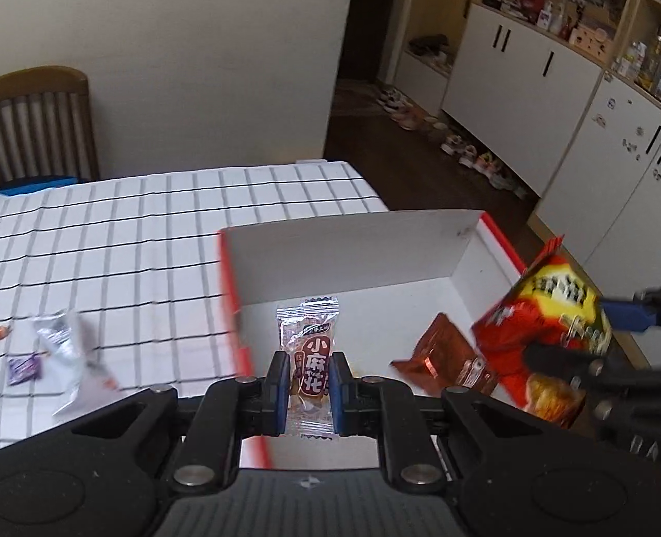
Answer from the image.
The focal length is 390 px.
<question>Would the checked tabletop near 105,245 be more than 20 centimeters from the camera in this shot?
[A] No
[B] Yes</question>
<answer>[B] Yes</answer>
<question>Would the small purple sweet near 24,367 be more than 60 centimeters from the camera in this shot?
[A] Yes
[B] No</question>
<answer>[B] No</answer>
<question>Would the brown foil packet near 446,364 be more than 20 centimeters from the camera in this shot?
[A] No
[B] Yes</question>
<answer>[B] Yes</answer>
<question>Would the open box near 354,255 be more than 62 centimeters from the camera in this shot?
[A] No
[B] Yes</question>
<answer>[A] No</answer>
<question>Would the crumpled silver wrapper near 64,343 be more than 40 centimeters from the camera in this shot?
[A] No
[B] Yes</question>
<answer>[A] No</answer>
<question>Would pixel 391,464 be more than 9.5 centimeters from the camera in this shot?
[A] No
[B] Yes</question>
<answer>[A] No</answer>
